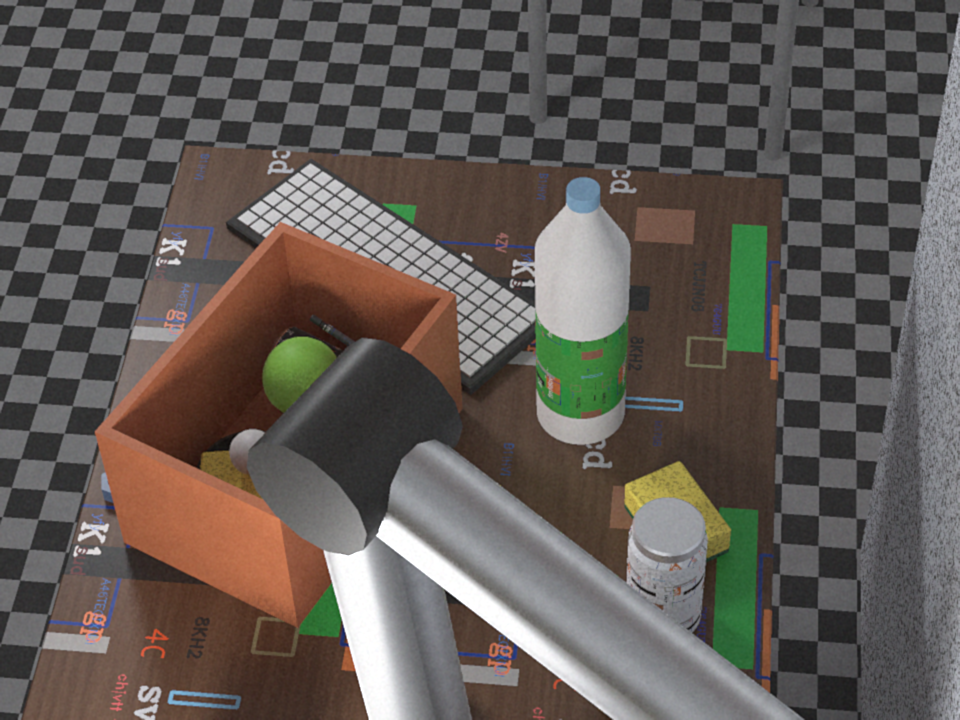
For my lab report, what is the width of the bottle at (x=581, y=319)? (in feet)
0.3
depth from camera for the bottle at (x=581, y=319)
(in feet)
6.5
Q: distance between the bottle at (x=581, y=319) and the jar at (x=669, y=558)? (in feet)
0.8
